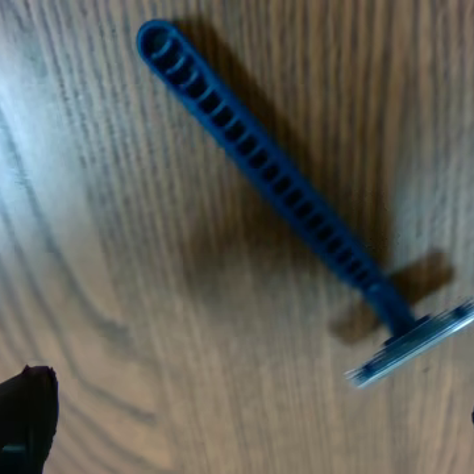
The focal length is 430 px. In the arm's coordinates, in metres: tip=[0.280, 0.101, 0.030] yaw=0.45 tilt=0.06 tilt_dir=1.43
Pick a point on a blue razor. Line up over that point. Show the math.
Blue razor: at (175, 61)
Where the gripper would land: (261, 296)
Offset right in the picture ~ -0.020 m
Offset up in the picture ~ 0.067 m
Picture right, in the arm's axes = (cos(yaw), sin(yaw)) = (cos(0.45), sin(0.45)) = (0.900, 0.435)
Picture up, in the arm's axes = (-sin(yaw), cos(yaw)) = (-0.435, 0.900)
Move = offset right * picture right + offset up * picture up = -0.020 * (0.900, 0.435) + 0.067 * (-0.435, 0.900) = (-0.047, 0.052) m
New position = tip + move = (0.280, 0.101) + (-0.047, 0.052) = (0.233, 0.153) m
Length of the move = sqrt((-0.047)**2 + 0.052**2) = 0.070 m
Already lined up (within 0.02 m)? 0.070 >= 0.02, so no
